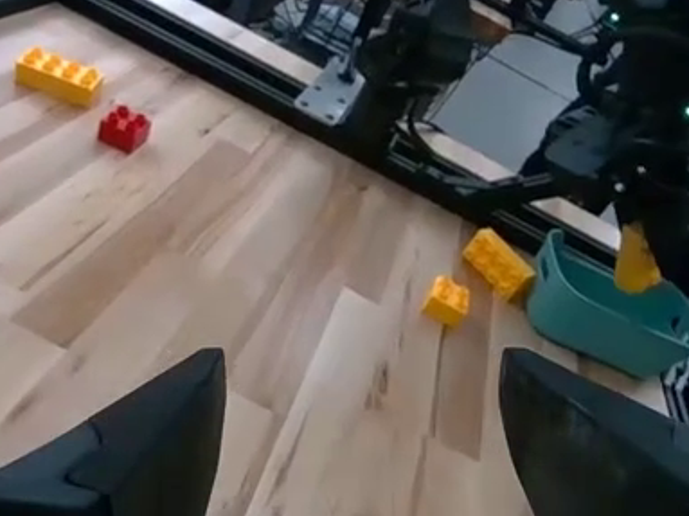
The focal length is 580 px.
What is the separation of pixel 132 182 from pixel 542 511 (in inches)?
16.79

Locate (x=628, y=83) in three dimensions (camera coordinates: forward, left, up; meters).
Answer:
(0.429, -0.202, 0.124)

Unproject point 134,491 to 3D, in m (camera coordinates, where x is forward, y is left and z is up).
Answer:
(0.063, 0.024, -0.026)

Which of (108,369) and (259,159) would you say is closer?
(108,369)

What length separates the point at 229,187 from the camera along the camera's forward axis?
19.83 inches

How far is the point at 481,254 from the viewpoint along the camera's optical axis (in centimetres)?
56.9

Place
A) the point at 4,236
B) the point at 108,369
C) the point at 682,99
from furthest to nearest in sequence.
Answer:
the point at 682,99 > the point at 4,236 > the point at 108,369

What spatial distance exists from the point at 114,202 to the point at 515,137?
112.28 inches

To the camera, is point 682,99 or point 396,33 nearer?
point 682,99

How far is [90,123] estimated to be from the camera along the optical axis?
48.7cm

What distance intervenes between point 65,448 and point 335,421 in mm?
315

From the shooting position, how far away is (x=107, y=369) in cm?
32.6

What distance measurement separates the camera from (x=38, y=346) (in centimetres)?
31.8

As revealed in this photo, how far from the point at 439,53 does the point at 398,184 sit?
0.142 meters

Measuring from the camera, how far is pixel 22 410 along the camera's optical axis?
288 mm

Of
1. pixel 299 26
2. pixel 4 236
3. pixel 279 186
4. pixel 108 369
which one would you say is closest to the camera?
pixel 108 369

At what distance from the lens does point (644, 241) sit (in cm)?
48.3

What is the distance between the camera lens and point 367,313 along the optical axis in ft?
1.506

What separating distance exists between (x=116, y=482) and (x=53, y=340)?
0.994 ft

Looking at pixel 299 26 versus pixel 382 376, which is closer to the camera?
pixel 382 376

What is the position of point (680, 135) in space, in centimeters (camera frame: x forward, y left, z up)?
(42.2, -23.5, 8.6)

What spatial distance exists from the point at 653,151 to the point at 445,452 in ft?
0.835

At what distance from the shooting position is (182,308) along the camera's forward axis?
0.383 meters
